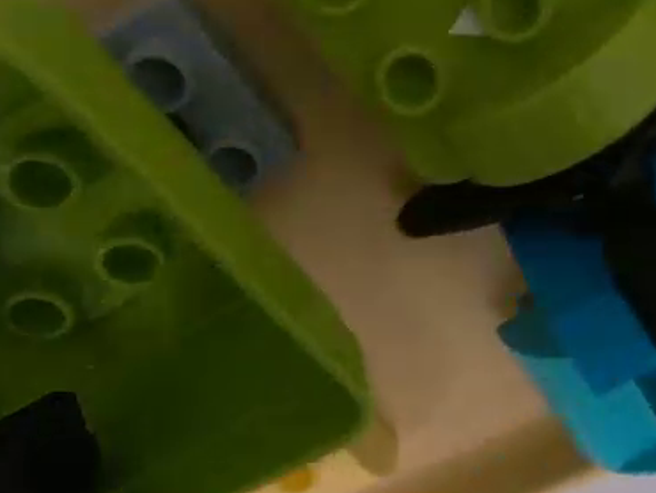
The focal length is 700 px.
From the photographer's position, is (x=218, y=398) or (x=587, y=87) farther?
(x=218, y=398)

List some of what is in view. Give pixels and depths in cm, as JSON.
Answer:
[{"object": "green tub block", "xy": [213, 341], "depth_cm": 11.0}, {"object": "blue block", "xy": [577, 307], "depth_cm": 9.1}]

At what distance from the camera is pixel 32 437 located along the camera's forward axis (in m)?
0.09

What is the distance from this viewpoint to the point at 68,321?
108 mm

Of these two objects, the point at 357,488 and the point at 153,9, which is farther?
the point at 357,488

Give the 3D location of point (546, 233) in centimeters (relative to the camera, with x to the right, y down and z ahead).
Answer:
(3.3, -0.2, 10.2)

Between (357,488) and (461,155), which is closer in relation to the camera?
(461,155)

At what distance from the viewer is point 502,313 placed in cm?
12.9

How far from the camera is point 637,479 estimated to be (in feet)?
0.50

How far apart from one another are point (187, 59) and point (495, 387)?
85mm

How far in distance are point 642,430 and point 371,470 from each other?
4.8 cm

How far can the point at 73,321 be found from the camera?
11.0 cm

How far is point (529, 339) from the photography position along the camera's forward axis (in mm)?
119

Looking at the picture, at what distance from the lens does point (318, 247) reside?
12.4 centimetres

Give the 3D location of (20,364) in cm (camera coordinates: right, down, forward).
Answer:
(-4.6, 1.8, 11.4)

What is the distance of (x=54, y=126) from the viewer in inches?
3.67

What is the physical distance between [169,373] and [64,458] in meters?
0.02
